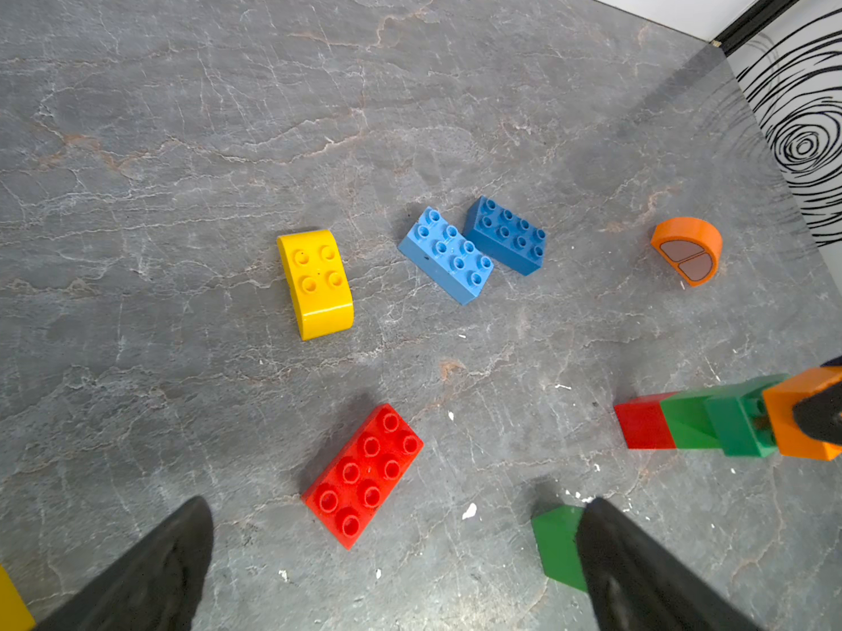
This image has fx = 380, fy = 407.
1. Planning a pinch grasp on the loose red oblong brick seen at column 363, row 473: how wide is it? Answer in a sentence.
The width across the loose red oblong brick seen at column 363, row 473 works out to 3.4 cm.
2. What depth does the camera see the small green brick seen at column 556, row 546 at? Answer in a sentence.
The camera depth at the small green brick seen at column 556, row 546 is 22.9 cm.
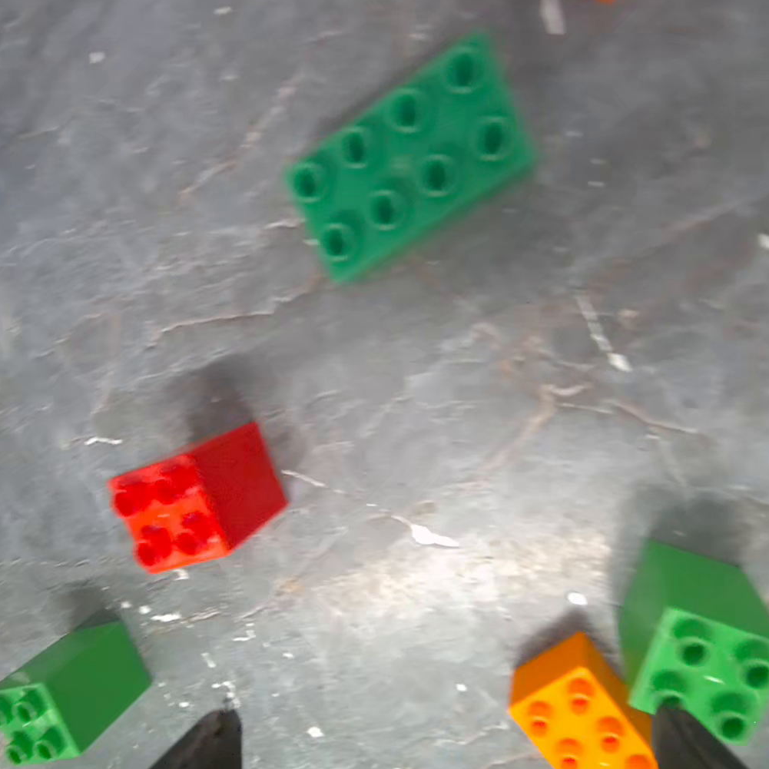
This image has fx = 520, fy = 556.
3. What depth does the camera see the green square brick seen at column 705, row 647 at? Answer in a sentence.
The camera depth at the green square brick seen at column 705, row 647 is 13.5 cm.
